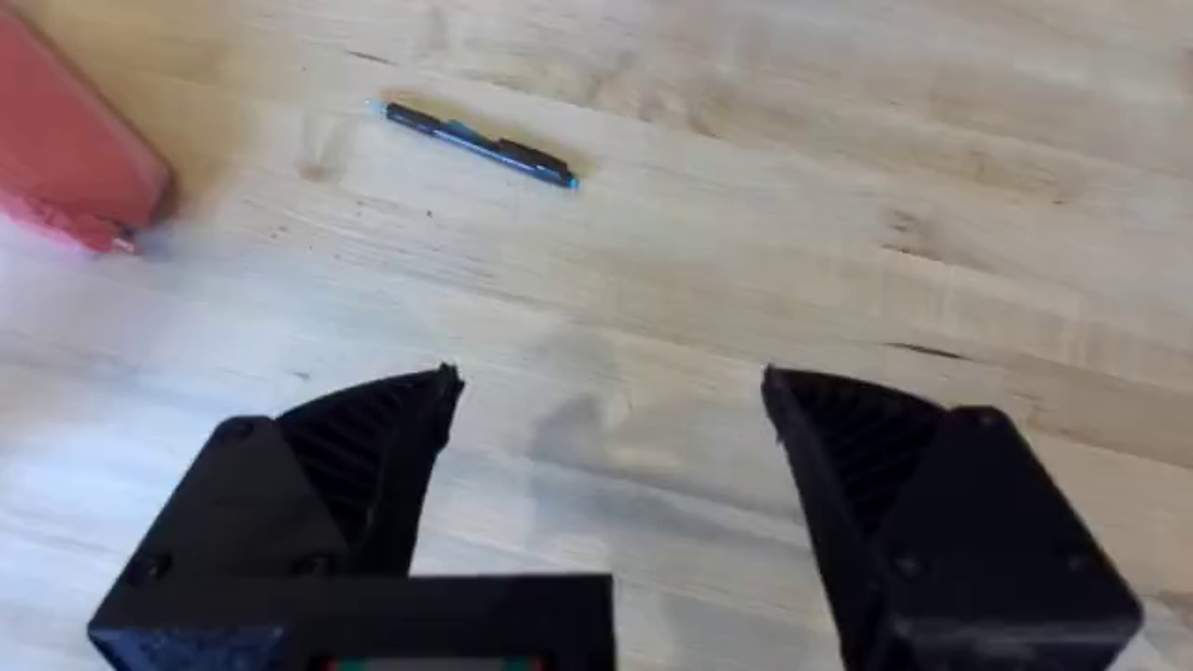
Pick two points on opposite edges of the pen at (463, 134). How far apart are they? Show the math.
True span ≈ 13.8 cm
Edges: (380, 102), (576, 179)
Span in the image = √((576 − 380)² + (179 − 102)²) = 211 px
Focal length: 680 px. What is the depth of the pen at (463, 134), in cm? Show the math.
Depth = focal length × true span ÷ span in the image = 680 × 13.8 ÷ 211 = 44.5 cm
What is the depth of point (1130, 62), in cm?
45.7
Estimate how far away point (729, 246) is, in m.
0.44
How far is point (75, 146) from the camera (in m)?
0.38
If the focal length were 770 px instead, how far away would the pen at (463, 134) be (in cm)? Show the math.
Depth = focal length × true span ÷ span in the image = 770 × 13.8 ÷ 211 = 50.4 cm
